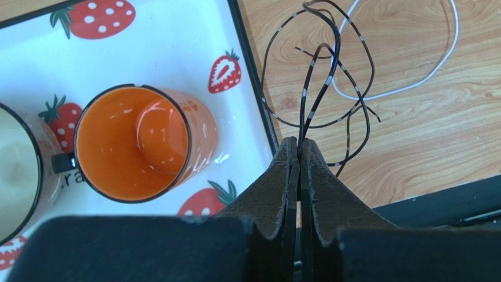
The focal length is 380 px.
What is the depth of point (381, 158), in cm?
35.1
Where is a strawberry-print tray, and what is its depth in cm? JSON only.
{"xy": [151, 32], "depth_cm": 35.9}
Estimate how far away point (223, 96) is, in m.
0.355
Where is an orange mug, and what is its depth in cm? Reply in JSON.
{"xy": [147, 127], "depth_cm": 35.0}
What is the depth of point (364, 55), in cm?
35.3
